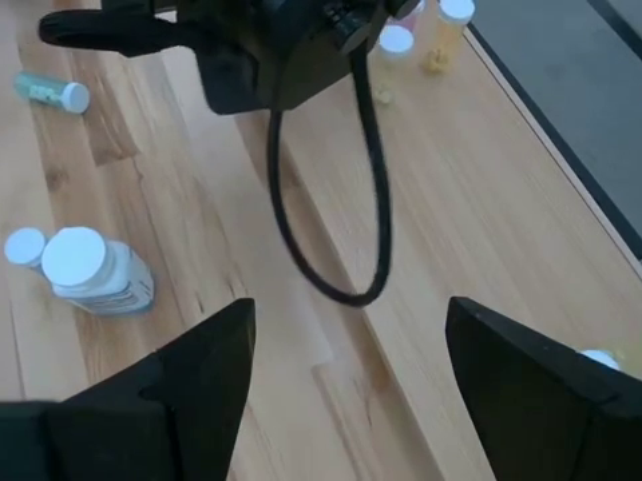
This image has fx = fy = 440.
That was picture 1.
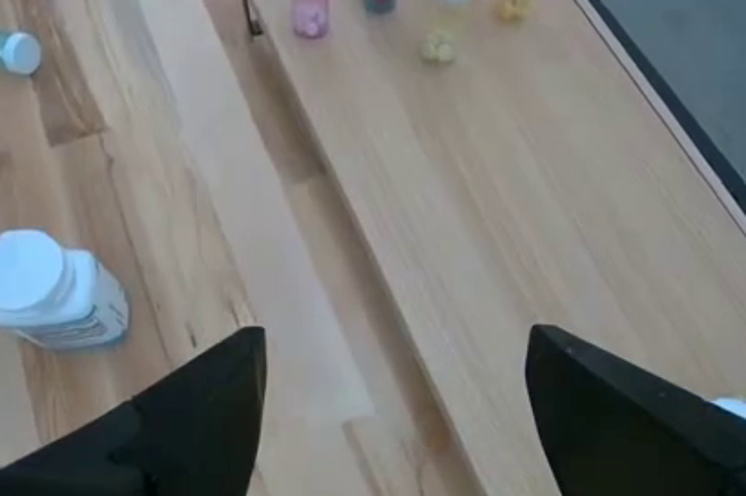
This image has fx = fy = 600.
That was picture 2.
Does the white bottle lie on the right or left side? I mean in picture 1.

left

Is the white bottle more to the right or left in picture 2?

left

